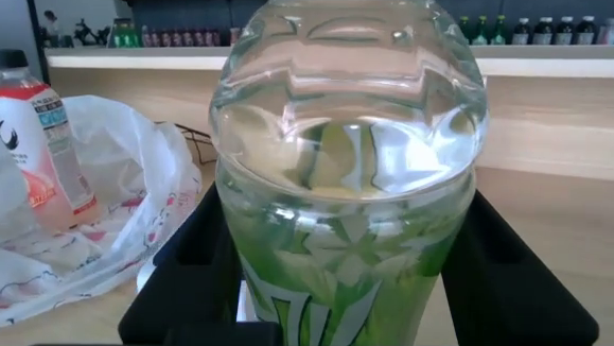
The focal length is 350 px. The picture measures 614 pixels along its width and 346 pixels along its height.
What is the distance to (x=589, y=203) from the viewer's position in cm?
40.7

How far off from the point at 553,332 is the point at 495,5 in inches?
72.16

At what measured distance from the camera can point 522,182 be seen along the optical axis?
45.9 centimetres

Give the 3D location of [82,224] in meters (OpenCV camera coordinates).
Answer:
(-0.274, 0.063, 0.428)

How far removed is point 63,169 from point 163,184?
11.5 centimetres

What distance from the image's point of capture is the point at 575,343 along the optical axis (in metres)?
0.062

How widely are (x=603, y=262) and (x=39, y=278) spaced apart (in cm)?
54.3

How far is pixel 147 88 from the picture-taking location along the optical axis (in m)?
0.683

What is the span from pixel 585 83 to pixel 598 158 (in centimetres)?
10.4

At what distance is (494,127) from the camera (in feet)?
1.563

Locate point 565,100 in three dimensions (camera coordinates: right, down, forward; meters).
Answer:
(0.324, -0.091, 0.427)

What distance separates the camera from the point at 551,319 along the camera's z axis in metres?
0.064

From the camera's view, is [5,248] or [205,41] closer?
[5,248]

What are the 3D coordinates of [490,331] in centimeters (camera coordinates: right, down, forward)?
(3.8, 3.3, 7.1)

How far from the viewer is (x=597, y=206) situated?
0.400 meters

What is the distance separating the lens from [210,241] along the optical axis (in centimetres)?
9.1

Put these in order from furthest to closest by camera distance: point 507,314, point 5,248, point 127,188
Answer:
point 127,188 → point 5,248 → point 507,314

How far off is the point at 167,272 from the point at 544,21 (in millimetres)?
1792

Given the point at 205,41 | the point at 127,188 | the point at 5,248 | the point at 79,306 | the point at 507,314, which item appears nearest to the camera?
the point at 507,314

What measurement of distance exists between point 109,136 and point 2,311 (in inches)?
8.90

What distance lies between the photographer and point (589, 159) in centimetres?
44.7

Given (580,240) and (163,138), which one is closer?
(580,240)

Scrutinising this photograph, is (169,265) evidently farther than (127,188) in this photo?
No
